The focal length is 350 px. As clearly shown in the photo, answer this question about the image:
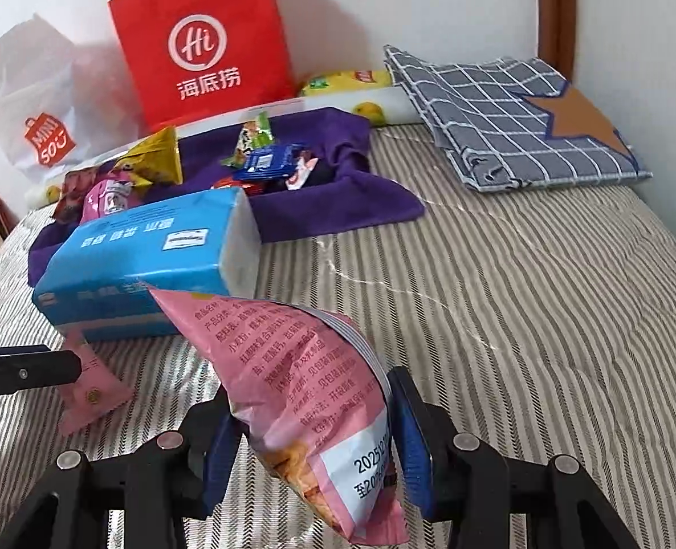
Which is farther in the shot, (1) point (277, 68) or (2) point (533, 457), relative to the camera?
(1) point (277, 68)

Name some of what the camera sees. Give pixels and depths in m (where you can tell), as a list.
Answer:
- striped bed cover (540, 325): 0.184 m
- red paper bag (203, 40): 0.368 m
- blue checked cloth (511, 120): 0.342 m
- larger pink snack bag (306, 399): 0.081 m
- white plastic bag (38, 109)

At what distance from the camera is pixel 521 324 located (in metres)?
0.19

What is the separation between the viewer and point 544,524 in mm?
51

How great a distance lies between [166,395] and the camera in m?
0.18

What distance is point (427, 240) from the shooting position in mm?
250

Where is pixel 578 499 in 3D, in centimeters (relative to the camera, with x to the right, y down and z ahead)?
(5.2, 4.7, 5.0)

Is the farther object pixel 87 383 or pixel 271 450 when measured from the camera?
pixel 87 383

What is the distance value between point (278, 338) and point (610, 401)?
7.20 inches

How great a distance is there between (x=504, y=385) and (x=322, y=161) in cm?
20.6

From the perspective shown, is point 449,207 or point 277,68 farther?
point 277,68

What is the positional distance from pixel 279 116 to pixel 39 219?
16.34 inches

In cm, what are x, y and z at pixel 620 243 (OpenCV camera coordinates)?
(24.0, -2.8, 22.6)

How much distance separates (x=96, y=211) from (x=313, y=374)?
0.990ft

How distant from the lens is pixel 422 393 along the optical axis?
6.45 inches

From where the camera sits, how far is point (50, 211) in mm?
416

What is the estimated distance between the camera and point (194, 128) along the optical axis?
1.333 feet

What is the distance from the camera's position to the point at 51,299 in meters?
0.17
